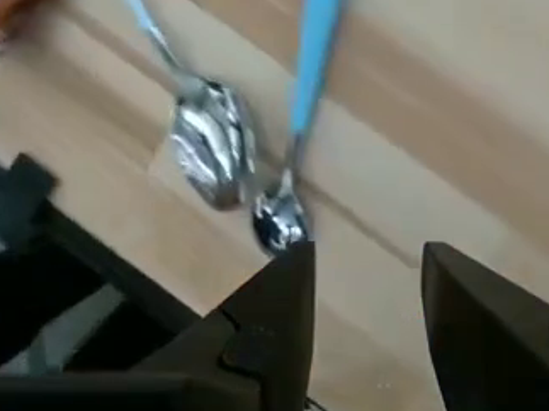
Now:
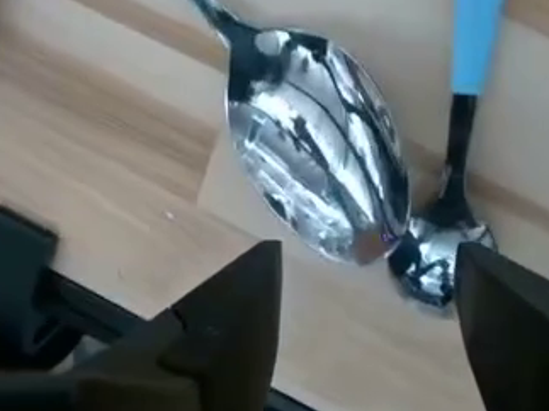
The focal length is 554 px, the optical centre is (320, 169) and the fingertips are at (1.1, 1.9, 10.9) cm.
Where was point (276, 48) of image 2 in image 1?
[200, 88]
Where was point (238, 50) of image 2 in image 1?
[181, 85]
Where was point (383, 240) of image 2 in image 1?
[236, 198]
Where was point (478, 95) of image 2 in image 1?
[303, 134]
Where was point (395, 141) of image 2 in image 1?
[250, 144]
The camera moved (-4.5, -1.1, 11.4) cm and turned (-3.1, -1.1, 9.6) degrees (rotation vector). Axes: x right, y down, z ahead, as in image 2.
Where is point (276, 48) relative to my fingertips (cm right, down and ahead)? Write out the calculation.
Same point in image 1: (200, 88)
Lens distortion: small
With the camera's turn undone = (200, 88) rotated by (3.1, 1.1, -9.6) degrees = (196, 78)
Shift in x = 196 − 276 = -80 px
Pixels from centre = 196 − 320 = -124 px
Depth = (focal length × move right − pixels from centre × move ahead) ÷ shift = (554 × (-4.5) − (-124) × 11.4) ÷ (-80) = (-2493 − (-1413.6)) ÷ (-80) = -1079.4 ÷ (-80) = 13.5 cm
Right of the camera = (x − centre x) × depth ÷ focal length = (276 − 320) × 13.5 ÷ 554 = -1.1 cm
Down from the camera = (y − centre y) × depth ÷ focal length = (48 − 169) × 13.5 ÷ 554 = -2.9 cm
From the fingertips = (right, down, depth) − fingertips = (-1.1, -2.9, 13.5) − (1.1, 1.9, 10.9) = (-2.2, -4.8, 2.6) cm
Between the fingers? no
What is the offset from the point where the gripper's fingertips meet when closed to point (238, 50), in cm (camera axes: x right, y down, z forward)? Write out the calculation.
Same point in image 1: (181, 85)
Lens distortion: small
With the camera's turn undone = (181, 85) rotated by (3.1, 1.1, -9.6) degrees = (176, 78)
Shift in x = 176 − 238 = -62 px
Pixels from centre = 176 − 320 = -144 px
Depth = (focal length × move right − pixels from centre × move ahead) ÷ shift = (554 × (-4.5) − (-144) × 11.4) ÷ (-62) = (-2493 − (-1641.6)) ÷ (-62) = -851.4 ÷ (-62) = 13.7 cm
Right of the camera = (x − centre x) × depth ÷ focal length = (238 − 320) × 13.7 ÷ 554 = -2.0 cm
Down from the camera = (y − centre y) × depth ÷ focal length = (50 − 169) × 13.7 ÷ 554 = -2.9 cm
From the fingertips = (right, down, depth) − fingertips = (-2.0, -2.9, 13.7) − (1.1, 1.9, 10.9) = (-3.1, -4.8, 2.8) cm
Between the fingers? no
